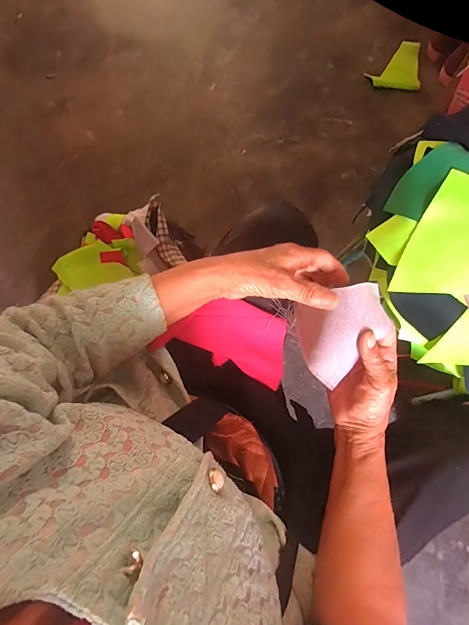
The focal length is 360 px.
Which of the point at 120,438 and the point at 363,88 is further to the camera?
the point at 363,88

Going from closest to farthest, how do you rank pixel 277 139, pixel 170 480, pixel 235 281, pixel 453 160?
pixel 170 480, pixel 235 281, pixel 453 160, pixel 277 139

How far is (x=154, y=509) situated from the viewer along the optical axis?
22.5 centimetres

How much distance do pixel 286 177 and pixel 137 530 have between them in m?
0.900

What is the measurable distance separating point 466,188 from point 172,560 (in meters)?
0.443

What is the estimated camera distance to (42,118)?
0.978 meters

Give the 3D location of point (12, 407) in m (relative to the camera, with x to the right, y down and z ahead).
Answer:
(-0.130, 0.056, 0.209)

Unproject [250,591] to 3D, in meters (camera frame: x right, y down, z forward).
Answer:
(0.011, 0.183, 0.234)

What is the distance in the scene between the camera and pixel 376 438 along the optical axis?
371 mm

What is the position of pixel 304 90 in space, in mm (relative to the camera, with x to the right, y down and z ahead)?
(189, -601, 964)

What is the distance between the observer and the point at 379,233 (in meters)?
0.445

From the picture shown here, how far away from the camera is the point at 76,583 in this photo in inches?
6.31

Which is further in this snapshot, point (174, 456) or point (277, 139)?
point (277, 139)

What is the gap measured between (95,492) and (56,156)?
3.291ft

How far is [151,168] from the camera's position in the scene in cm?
94.6

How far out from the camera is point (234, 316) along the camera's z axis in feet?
1.408

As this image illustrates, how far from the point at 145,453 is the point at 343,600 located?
0.778 feet

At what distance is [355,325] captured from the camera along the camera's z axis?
36.2 cm

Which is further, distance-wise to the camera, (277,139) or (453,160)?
(277,139)

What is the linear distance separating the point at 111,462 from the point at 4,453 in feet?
0.220

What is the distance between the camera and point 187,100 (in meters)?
0.973

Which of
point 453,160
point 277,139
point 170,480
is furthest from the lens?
point 277,139

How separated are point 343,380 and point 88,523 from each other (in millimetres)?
294
